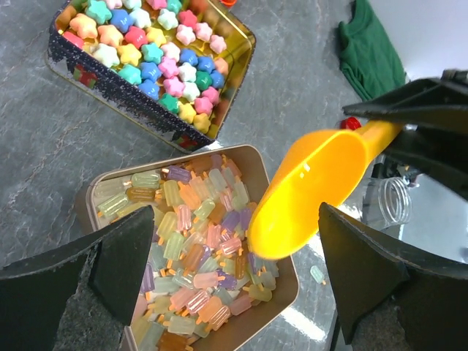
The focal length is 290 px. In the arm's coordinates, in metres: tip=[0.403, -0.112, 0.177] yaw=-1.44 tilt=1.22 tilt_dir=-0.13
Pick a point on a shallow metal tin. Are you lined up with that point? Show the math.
Shallow metal tin: pixel (244, 325)
Going straight down, the gripper lands at: (140, 231)
Offset right in the picture ≈ 0.107 m
Offset up in the picture ≈ -0.095 m
Picture right, in the arm's axes = (cos(yaw), sin(yaw)) = (cos(-1.44), sin(-1.44)) = (0.130, -0.991)
Picture up, in the arm's axes = (-sin(yaw), cos(yaw)) = (0.991, 0.130)
Move = offset right · picture right + offset up · picture up = 0.107 · (0.130, -0.991) + (-0.095) · (0.991, 0.130) = (-0.080, -0.118) m
Goal = tip + move = (0.403, -0.112) + (-0.080, -0.118) = (0.323, -0.230) m
Length of the move = √((-0.080)² + (-0.118)²) = 0.143 m
Lined up (within 0.02 m)? 0.143 ≥ 0.02, so no
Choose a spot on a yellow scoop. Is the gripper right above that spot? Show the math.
Yellow scoop: pixel (325, 164)
Going straight down, the gripper lands at: (140, 231)
Offset right in the picture ≈ 0.086 m
Offset up in the picture ≈ 0.043 m
Picture right, in the arm's axes = (cos(yaw), sin(yaw)) = (cos(-1.44), sin(-1.44)) = (0.130, -0.991)
Picture up, in the arm's axes = (-sin(yaw), cos(yaw)) = (0.991, 0.130)
Move = offset right · picture right + offset up · picture up = 0.086 · (0.130, -0.991) + 0.043 · (0.991, 0.130) = (0.054, -0.080) m
Goal = tip + move = (0.403, -0.112) + (0.054, -0.080) = (0.457, -0.192) m
Length of the move = √(0.054² + (-0.080)²) = 0.097 m
Lined up (within 0.02 m)? 0.097 ≥ 0.02, so no
